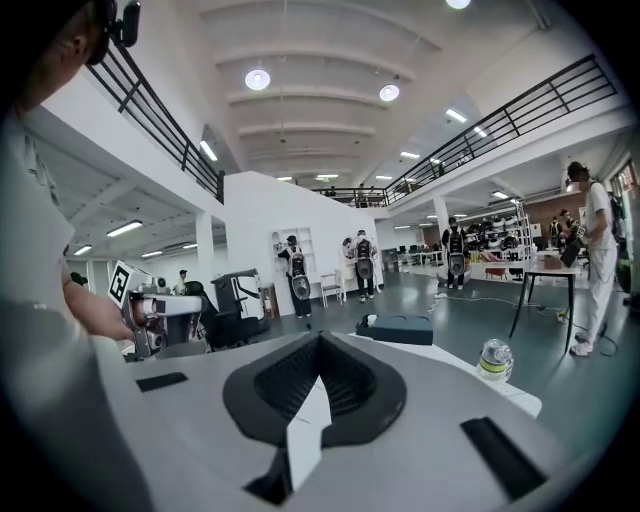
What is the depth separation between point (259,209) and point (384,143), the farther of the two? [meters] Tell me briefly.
Seen from the camera, point (384,143) lies further off than point (259,209) by about 1.60 metres.
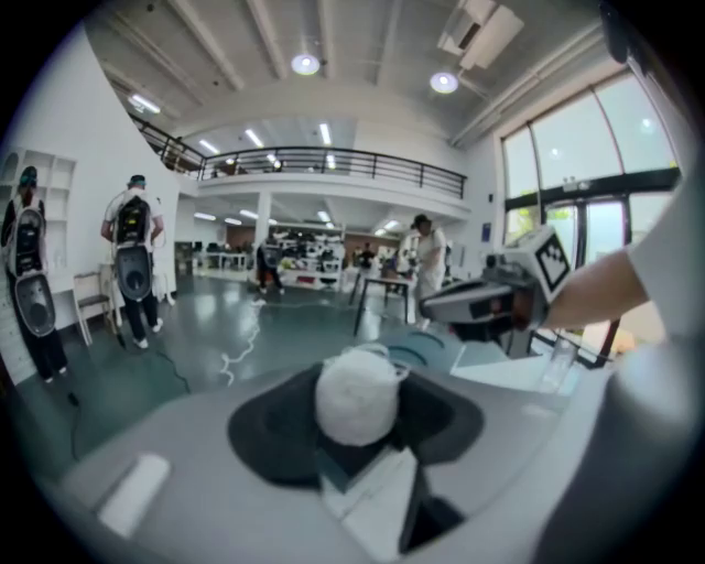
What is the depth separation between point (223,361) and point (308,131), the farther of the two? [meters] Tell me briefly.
Seen from the camera, point (308,131) lies further off than point (223,361) by about 3.85 metres.
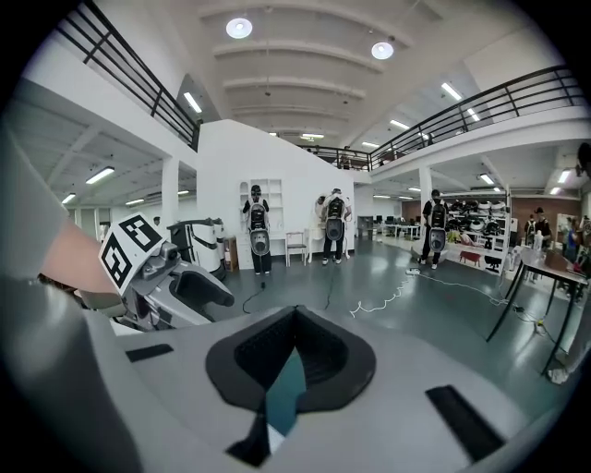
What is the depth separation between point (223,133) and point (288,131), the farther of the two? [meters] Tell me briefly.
Seen from the camera, point (288,131) lies further off than point (223,133) by about 3.62 metres.
